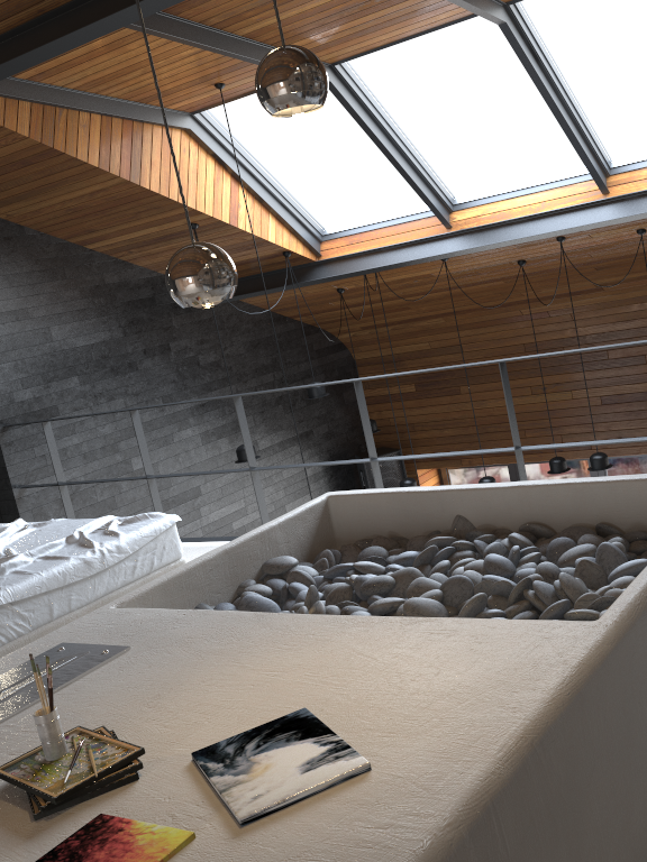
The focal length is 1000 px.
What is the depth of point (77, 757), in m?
2.082
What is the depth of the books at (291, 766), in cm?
197.3
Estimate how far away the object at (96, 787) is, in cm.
210.4
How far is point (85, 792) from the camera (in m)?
2.095
